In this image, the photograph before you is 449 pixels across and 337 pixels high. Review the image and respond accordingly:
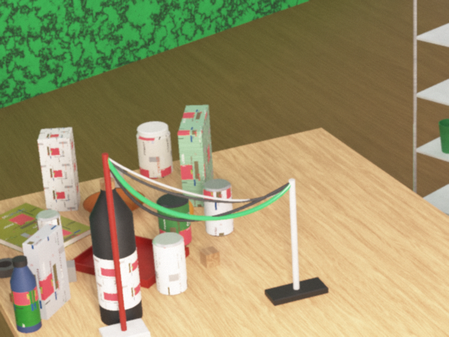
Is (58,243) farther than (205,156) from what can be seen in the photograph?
No

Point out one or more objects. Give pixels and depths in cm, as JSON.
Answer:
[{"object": "block", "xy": [210, 257], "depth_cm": 270.7}]

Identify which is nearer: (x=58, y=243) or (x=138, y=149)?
(x=58, y=243)

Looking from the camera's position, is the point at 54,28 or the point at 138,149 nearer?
the point at 138,149

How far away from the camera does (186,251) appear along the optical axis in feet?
9.081

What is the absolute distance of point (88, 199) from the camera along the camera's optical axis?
119.49 inches

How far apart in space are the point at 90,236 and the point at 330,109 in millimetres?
2751

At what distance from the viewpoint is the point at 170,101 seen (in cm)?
570.7

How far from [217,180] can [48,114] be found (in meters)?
2.921

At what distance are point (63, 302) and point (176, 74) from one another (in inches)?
138.51

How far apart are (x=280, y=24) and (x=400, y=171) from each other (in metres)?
2.055

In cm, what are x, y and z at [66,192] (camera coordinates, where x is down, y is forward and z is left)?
(5.8, 300.7, 38.6)

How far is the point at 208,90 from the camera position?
228.55 inches

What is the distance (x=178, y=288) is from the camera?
2609 millimetres

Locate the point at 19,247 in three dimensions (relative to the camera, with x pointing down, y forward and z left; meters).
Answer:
(0.183, 2.840, 0.474)

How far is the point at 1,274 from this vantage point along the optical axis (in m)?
2.729

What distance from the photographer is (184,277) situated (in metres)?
2.612

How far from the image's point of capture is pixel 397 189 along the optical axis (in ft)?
9.926
